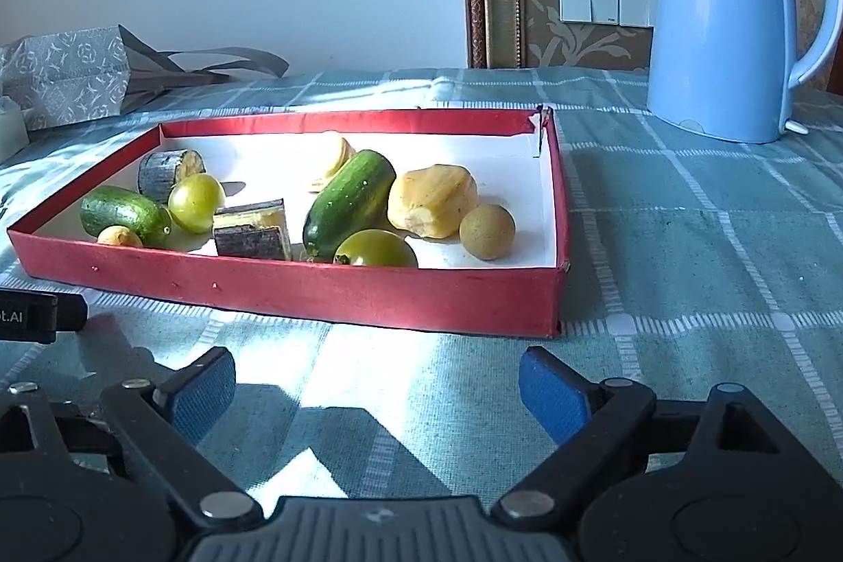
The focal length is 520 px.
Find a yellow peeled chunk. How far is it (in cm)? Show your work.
Location: (432, 200)
Endpoints: (388, 202), (477, 202)
Span in the image = 477 - 388 = 89 px
Real span ≈ 4.8 cm
Depth = focal length × real span / span in the image = 520 × 4.8 / 89 = 28.0 cm
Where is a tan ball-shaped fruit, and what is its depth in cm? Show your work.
Location: (487, 222)
Endpoints: (459, 232), (515, 232)
Span in the image = 515 - 459 = 56 px
Real span ≈ 2.7 cm
Depth = focal length × real span / span in the image = 520 × 2.7 / 56 = 25.1 cm
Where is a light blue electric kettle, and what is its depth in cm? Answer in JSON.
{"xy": [726, 15], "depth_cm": 34.4}
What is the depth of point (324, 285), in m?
0.205
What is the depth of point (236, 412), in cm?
18.0
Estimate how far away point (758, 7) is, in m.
0.325
